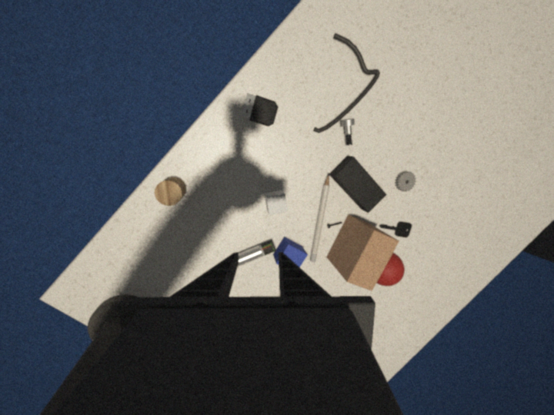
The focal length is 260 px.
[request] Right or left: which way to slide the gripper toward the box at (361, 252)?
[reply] right
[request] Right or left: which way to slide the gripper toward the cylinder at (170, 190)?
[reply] left
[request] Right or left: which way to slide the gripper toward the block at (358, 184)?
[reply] right
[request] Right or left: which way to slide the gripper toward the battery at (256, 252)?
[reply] left
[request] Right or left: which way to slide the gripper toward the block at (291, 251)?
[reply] right
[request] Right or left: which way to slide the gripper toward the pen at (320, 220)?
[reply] right
